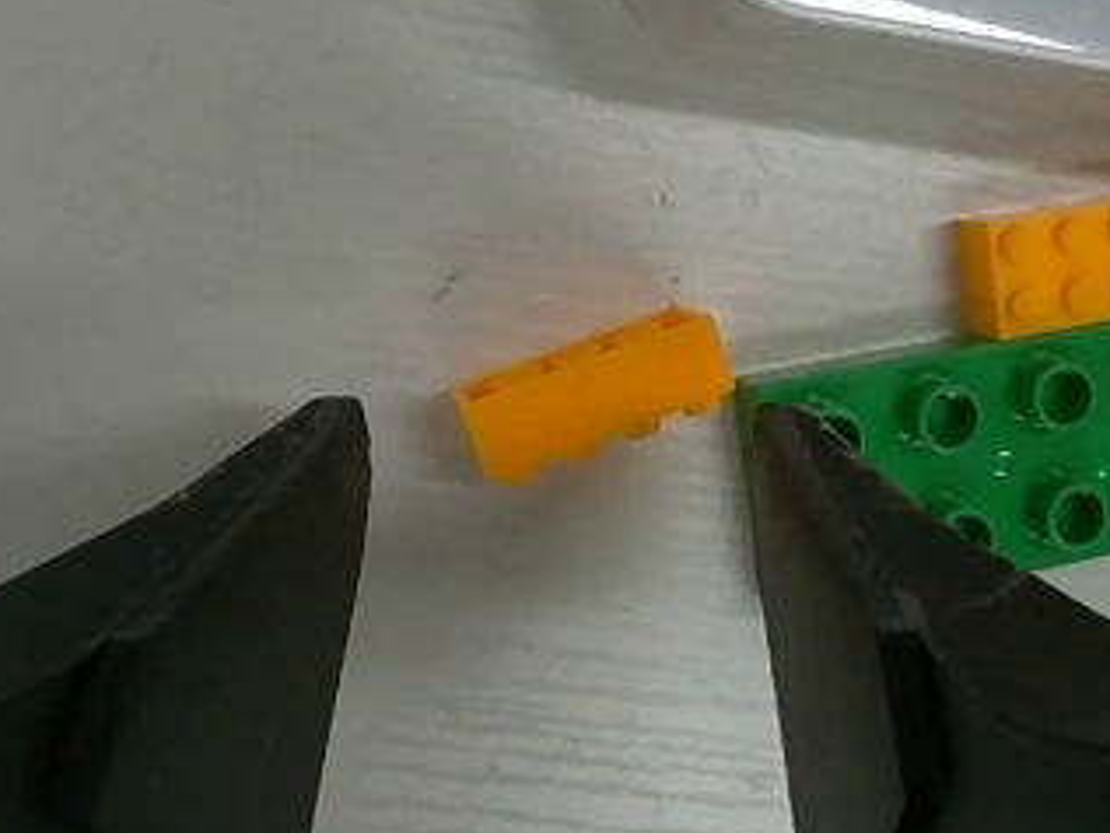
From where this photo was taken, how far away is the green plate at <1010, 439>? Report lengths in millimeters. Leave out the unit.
177
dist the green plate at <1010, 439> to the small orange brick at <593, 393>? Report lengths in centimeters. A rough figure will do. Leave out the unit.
6
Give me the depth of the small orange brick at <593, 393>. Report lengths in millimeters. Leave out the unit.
162
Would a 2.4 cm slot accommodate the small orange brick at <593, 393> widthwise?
yep
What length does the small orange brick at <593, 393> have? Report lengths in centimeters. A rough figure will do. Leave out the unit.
3
